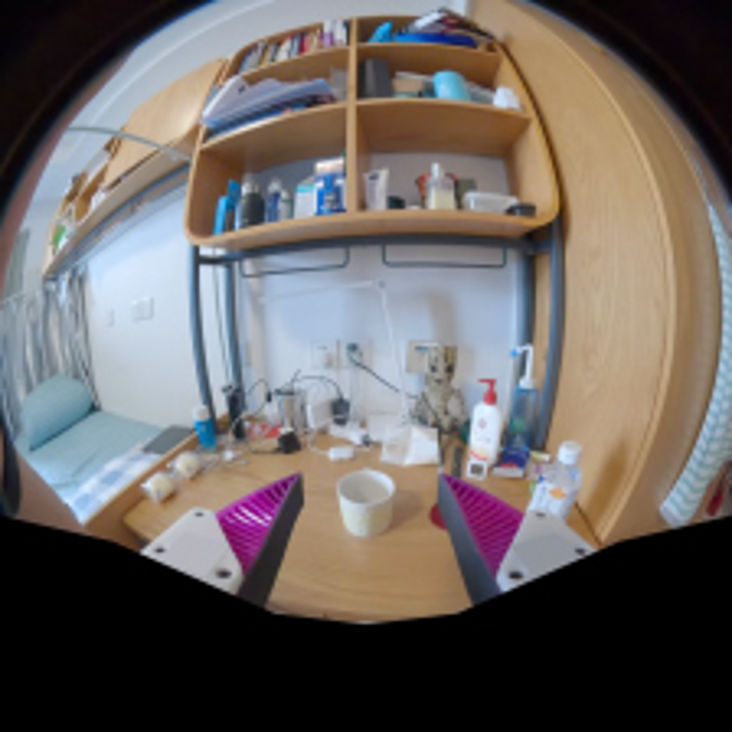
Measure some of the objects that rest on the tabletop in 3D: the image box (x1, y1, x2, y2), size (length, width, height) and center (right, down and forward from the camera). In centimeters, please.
- white cup: [337, 471, 395, 536]; [8.7, 8.4, 8.3]; [-0.2, 22.6, 42.2] cm

